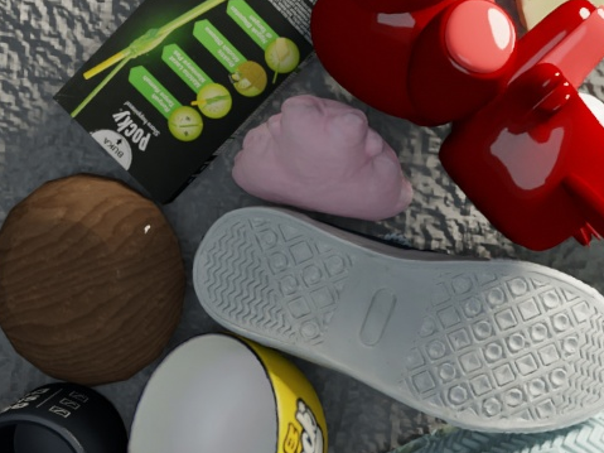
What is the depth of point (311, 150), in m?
0.570
